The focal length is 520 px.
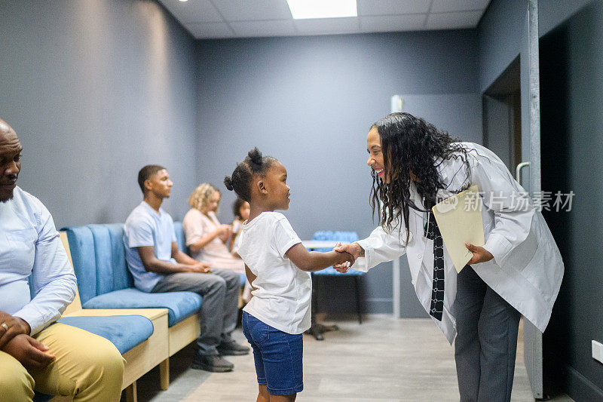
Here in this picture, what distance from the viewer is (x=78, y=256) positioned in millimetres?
2807

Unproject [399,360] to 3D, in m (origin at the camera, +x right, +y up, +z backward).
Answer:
(0.66, -1.07, -3.48)

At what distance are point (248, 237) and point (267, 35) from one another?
13.6 ft

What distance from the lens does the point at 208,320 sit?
328 cm

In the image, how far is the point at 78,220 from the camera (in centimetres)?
317

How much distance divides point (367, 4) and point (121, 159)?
253 cm

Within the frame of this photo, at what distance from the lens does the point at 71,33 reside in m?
3.08

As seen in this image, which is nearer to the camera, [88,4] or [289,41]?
[88,4]

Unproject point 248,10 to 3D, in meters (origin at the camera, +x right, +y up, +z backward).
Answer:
(-0.49, 1.74, -4.74)

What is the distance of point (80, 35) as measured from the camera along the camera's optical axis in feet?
10.5

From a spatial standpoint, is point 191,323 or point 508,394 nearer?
point 508,394

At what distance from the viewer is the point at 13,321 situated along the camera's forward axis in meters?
1.63

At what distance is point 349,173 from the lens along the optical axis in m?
5.29

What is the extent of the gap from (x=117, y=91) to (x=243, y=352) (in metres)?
2.05

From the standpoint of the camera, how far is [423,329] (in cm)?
440

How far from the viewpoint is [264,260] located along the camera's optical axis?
1656 mm

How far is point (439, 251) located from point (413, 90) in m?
3.78

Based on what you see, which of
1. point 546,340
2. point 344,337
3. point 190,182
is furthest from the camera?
point 190,182

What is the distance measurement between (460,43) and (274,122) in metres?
2.05

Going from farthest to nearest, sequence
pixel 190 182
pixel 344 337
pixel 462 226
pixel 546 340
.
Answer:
pixel 190 182
pixel 344 337
pixel 546 340
pixel 462 226

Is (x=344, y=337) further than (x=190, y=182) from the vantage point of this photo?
No

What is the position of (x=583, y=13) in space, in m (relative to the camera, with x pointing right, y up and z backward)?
(1.40, 0.93, -2.56)

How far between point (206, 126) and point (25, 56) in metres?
2.86
